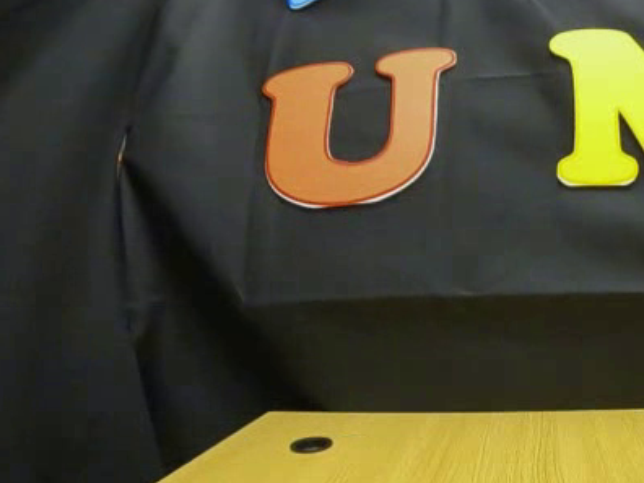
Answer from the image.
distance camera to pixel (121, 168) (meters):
0.81
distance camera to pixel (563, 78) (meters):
0.65
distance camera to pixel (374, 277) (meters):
0.68
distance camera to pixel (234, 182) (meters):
0.76
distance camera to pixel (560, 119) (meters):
0.64
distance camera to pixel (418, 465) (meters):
0.47
